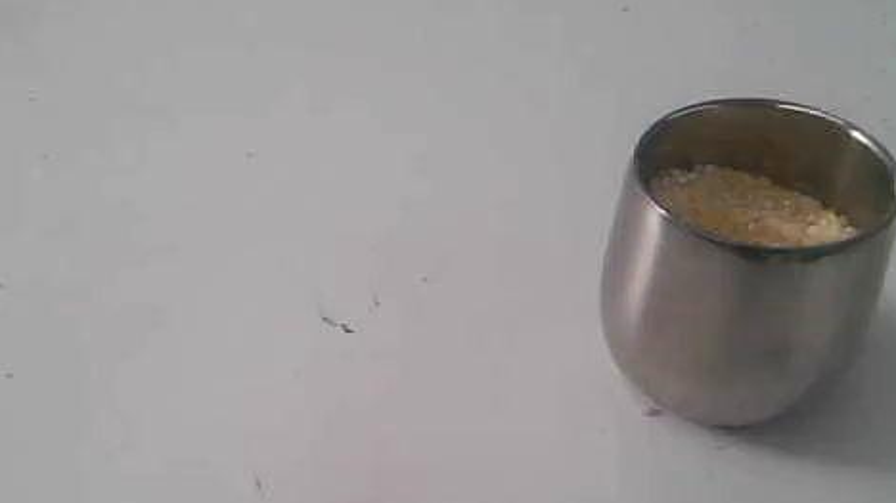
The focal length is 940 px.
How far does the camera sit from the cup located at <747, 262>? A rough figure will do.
22 cm

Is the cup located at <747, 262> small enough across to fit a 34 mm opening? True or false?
false

